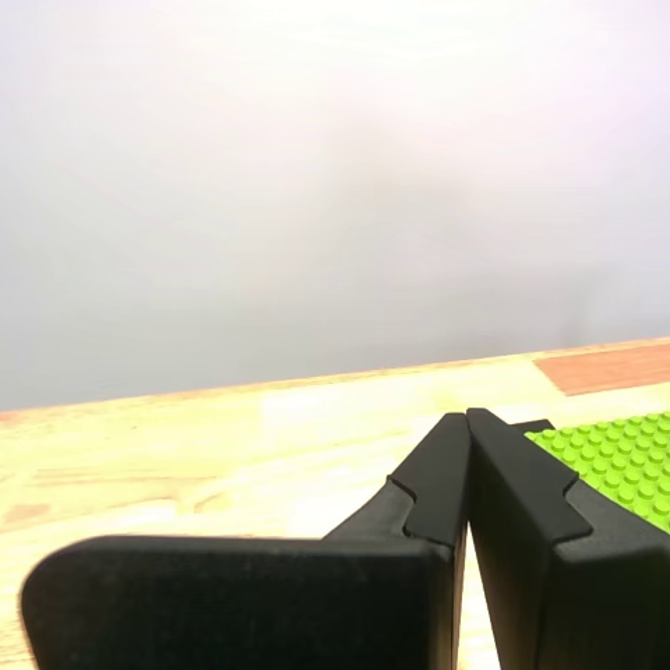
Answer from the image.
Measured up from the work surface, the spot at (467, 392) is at 0.0 in.
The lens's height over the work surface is 9.7 in.
